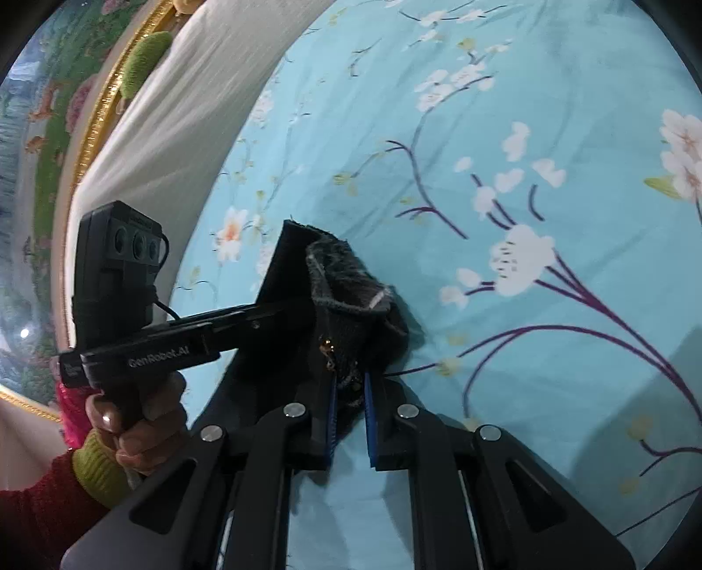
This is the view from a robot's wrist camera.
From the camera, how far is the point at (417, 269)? 4.1 in
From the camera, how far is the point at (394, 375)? 3.9 in
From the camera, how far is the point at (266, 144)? 12.2 in
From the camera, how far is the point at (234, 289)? 12.1 in
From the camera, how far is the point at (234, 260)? 13.1 in
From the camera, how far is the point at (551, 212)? 2.4 in
